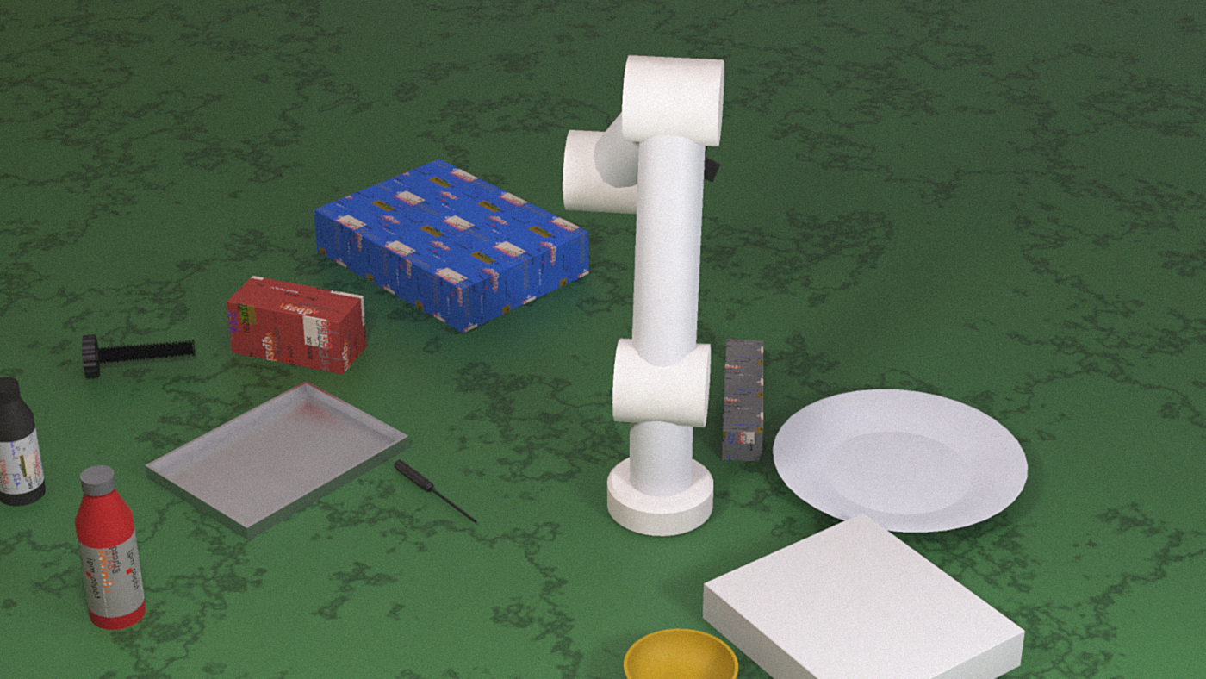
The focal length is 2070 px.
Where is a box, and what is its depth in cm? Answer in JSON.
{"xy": [296, 324], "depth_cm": 229.7}
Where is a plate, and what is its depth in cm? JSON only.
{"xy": [900, 460], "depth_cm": 216.1}
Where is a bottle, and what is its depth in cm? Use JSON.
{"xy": [108, 552], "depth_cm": 188.2}
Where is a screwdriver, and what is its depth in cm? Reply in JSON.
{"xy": [424, 483], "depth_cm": 211.4}
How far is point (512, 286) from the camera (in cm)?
241.8
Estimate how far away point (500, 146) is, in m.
2.813
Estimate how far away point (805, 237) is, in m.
2.591
